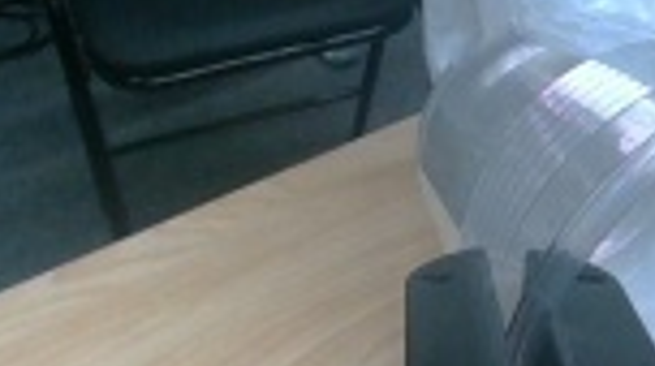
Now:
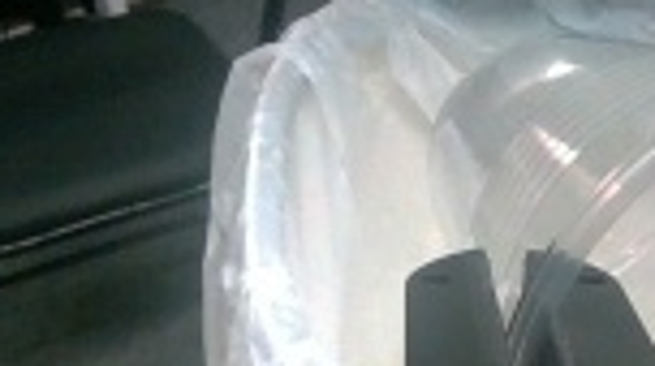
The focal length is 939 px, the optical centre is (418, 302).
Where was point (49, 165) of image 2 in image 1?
[202, 10]
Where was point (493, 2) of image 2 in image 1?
out of view
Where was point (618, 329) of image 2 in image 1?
on the gripper
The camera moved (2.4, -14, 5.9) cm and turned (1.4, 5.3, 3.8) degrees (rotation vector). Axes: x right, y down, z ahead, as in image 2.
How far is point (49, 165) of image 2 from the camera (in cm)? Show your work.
In image 1: (202, 10)
Lens distortion: small
Without the rotation = (202, 10) rotated by (-1.4, -5.3, -3.8) degrees = (92, 46)
Disparity in y = 46 - 165 = -119 px
Pixels from centre = 46 - 302 = -256 px
Depth = (focal length * move down - pixels from centre * move ahead) / disparity = (939 * (-14) - (-256) * 5.9) / (-119) = (-13146 - (-1510.4)) / (-119) = -11635.6 / (-119) = 97.8 cm
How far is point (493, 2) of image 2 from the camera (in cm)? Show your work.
In image 1: out of view, so can't triangulate
Depth ≈ 29.5 cm
